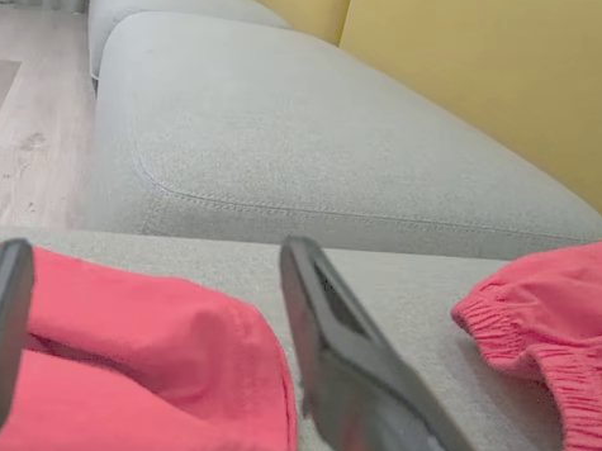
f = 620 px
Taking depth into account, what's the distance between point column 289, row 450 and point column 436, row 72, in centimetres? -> Approx. 110.5 centimetres
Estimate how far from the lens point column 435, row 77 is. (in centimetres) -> Approx. 125.3 centimetres
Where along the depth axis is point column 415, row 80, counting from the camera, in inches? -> Approx. 51.9 inches
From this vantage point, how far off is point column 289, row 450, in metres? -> Approx. 0.238 metres
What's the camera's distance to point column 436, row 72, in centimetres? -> Approx. 124.7 centimetres
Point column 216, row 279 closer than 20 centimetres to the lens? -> No
